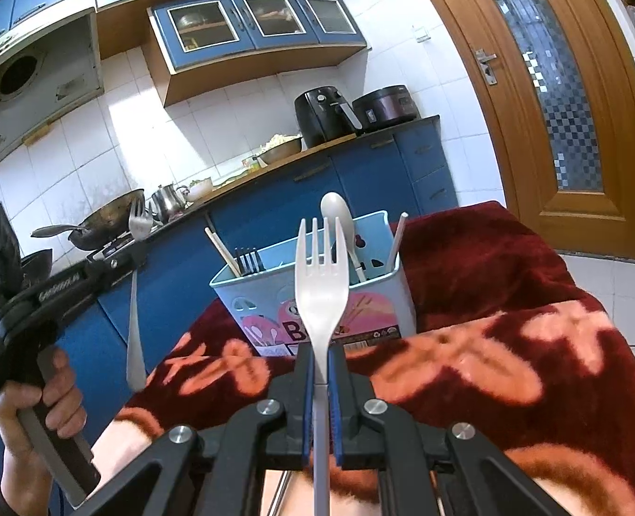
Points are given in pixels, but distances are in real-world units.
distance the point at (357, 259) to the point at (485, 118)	129.6cm
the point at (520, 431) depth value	11.7cm
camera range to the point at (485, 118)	108.5cm
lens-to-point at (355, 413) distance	7.1cm
